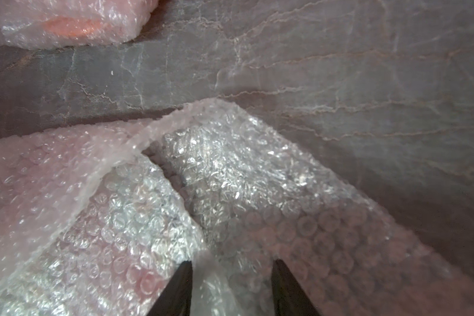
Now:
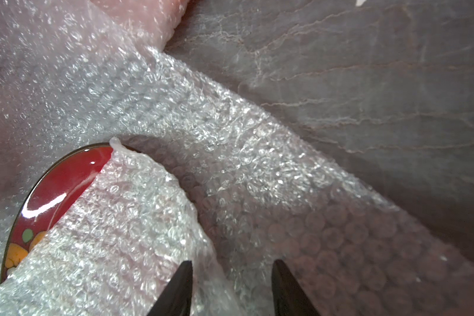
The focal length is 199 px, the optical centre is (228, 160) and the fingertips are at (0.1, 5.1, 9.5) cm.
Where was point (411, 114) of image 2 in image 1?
[384, 102]
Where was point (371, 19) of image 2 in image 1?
[347, 8]
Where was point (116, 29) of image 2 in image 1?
[85, 10]
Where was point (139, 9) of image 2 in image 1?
out of view
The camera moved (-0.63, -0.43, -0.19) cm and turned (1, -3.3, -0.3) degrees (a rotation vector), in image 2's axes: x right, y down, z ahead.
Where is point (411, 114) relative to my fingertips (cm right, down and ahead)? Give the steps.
Match in image 1: (384, 102)
Lens distortion: small, but non-square pixels can throw off triangulation
Depth ≈ 10.7 cm
Right of the camera ≈ 9.9 cm
Down from the camera ≈ -2.3 cm
From the fingertips = (right, down, depth) - fingertips = (9.9, -2.3, 10.7) - (0.1, 5.1, 9.5) = (9.8, -7.4, 1.2) cm
Would the fingertips close on that exact spot? no
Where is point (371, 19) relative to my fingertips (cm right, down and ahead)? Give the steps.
Match in image 1: (347, 8)
Lens distortion: small
With the camera's turn undone = (347, 8) rotated by (-1, 3.3, 0.3) degrees = (362, 9)
Parallax in y = 9 - 19 = -10 px
Pixels from centre = 9 - 160 = -151 px
Depth = (focal length · move down - pixels from centre · move ahead) / parallax = (199 · (-0.43) - (-151) · (-0.19)) / (-10) = (-85.57 - 28.69) / (-10) = -114.26 / (-10) = 11.4 cm
Right of the camera ≈ 8.2 cm
Down from the camera ≈ -7.6 cm
From the fingertips = (right, down, depth) - fingertips = (8.2, -7.6, 11.4) - (0.1, 5.1, 9.5) = (8.1, -12.7, 1.9) cm
Would the fingertips close on that exact spot? no
